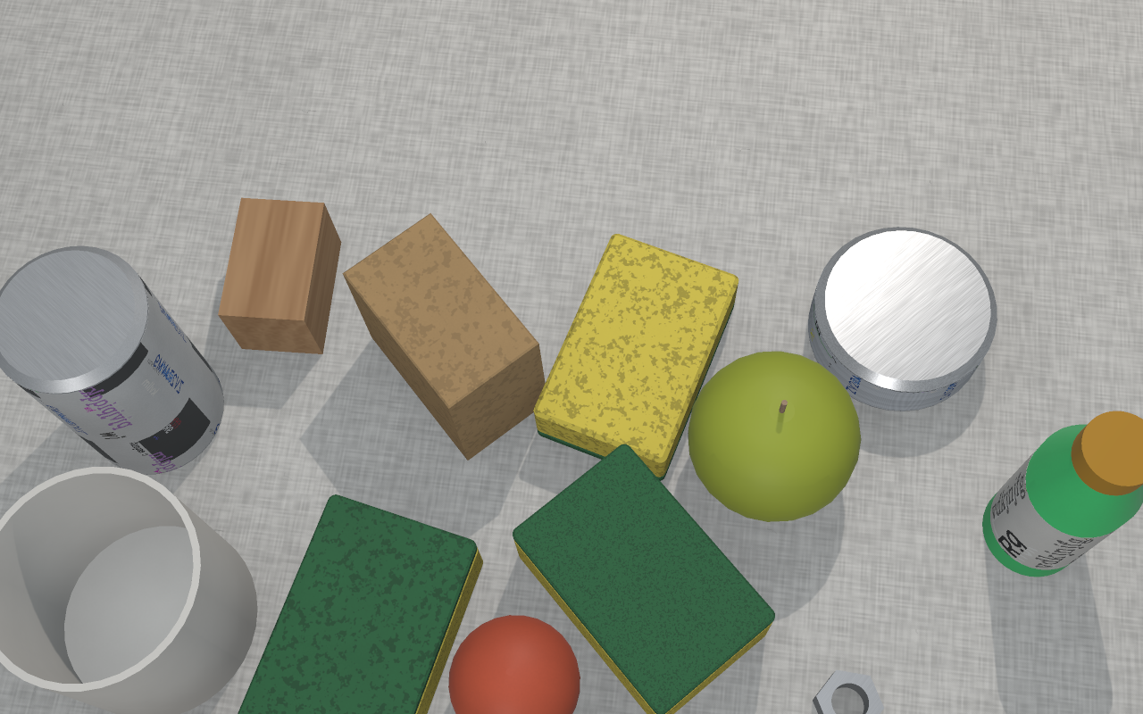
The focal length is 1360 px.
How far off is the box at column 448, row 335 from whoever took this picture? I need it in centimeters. 59.3 cm.
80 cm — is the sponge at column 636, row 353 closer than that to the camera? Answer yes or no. Yes.
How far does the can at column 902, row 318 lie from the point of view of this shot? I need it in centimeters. 63.3 cm.
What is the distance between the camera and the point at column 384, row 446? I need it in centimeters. 65.6 cm.
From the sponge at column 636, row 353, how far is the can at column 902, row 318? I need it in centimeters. 12.5 cm.
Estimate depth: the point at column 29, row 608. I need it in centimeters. 58.9 cm.
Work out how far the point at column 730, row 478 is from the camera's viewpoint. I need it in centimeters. 58.7 cm.
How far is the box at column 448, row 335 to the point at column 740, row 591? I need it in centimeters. 16.8 cm.
